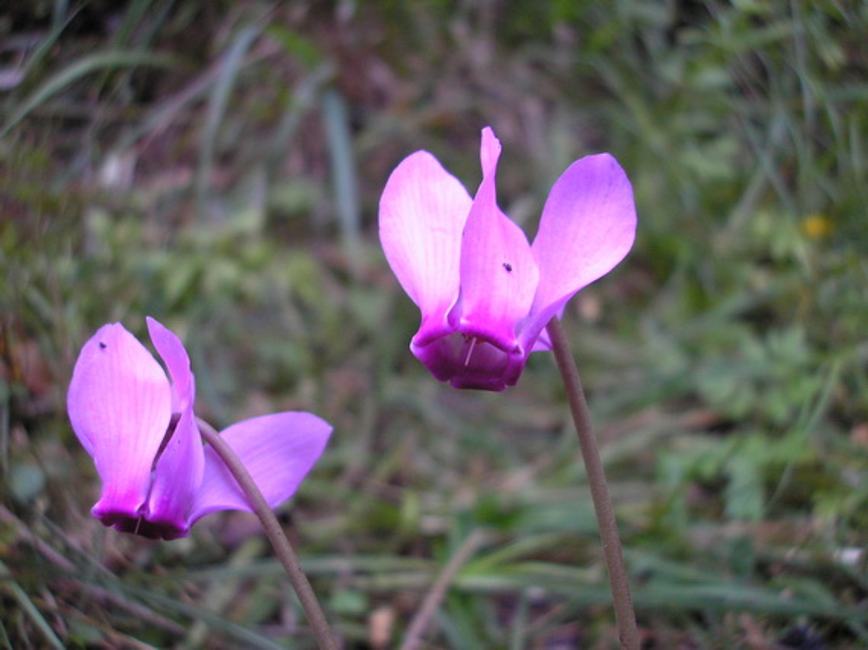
- Width of the pink cyclamen flower located at column 498, row 259 please. Use m. Roughly is fine. Digits only.
= 0.02
- Please tell me how long the curved petal located at column 494, row 264 is. Use m. Roughly is fine. Digits only.
= 0.02
- How far does the camera sit from the pink cyclamen flower located at column 498, row 259 in m? Roughly is fine. Digits only.
= 0.12
